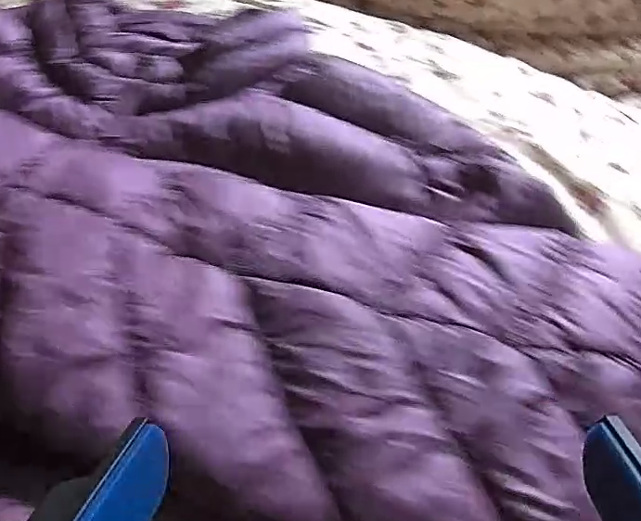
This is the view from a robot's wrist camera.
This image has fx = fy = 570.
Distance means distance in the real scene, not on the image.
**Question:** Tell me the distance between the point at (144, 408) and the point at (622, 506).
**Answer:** 12.2 cm

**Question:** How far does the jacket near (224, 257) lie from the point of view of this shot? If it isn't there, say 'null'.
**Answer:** 19.6 cm

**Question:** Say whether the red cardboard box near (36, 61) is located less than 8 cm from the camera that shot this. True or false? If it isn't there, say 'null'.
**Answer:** null

